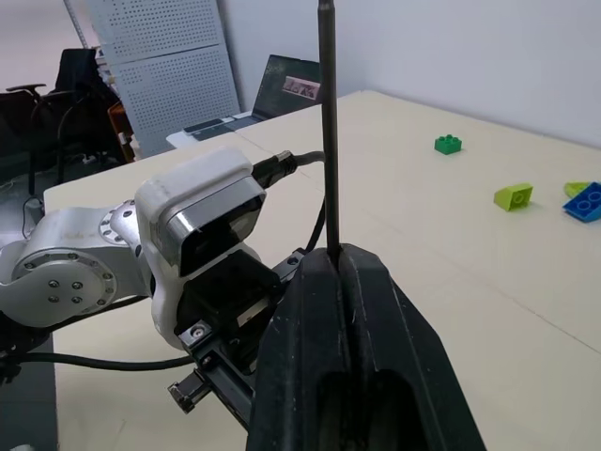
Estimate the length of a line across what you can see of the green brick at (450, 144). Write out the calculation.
Physical size ≈ 4.0 cm
Opposite edges: (435, 144), (461, 144)
Size in pixels = 461 − 435 = 26 px
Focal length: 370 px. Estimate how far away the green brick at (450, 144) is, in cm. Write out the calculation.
Distance from the camera = focal length × physical size ÷ size in pixels = 370 × 4.0 ÷ 26 = 56.9 cm
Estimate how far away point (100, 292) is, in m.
0.216
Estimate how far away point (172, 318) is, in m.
0.178
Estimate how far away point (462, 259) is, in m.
0.395
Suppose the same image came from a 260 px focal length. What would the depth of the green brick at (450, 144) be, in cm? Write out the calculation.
Distance from the camera = focal length × physical size ÷ size in pixels = 260 × 4.0 ÷ 26 = 40.0 cm
